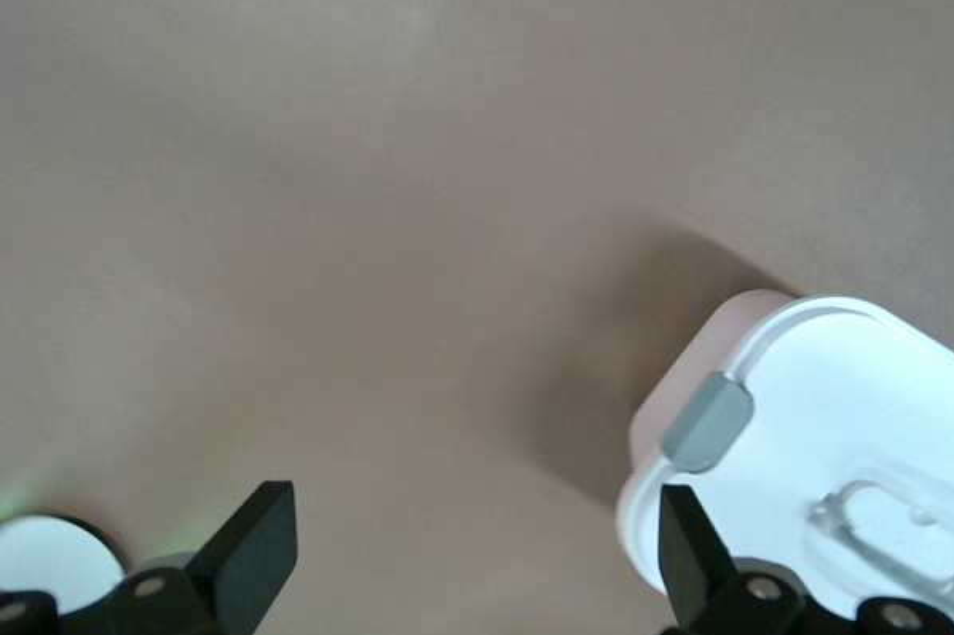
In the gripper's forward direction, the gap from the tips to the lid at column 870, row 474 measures 23cm.
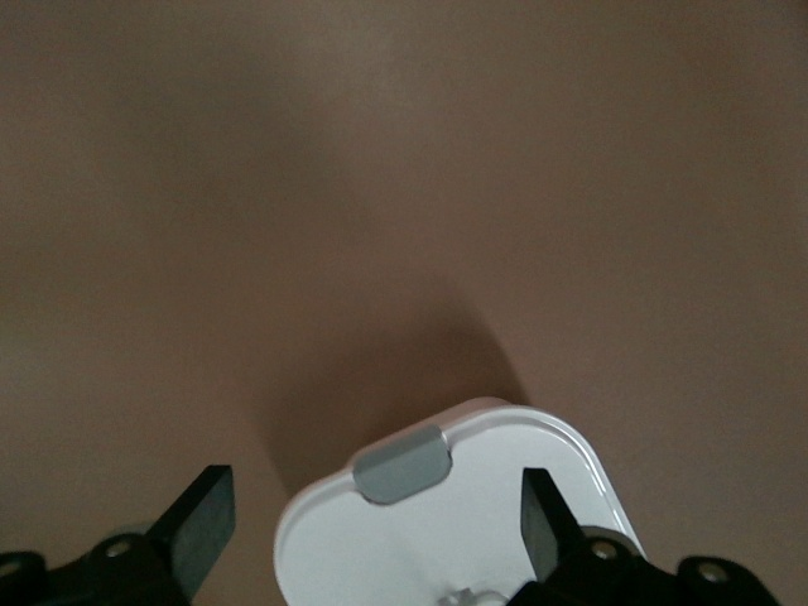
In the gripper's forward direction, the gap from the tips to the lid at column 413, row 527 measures 15cm.
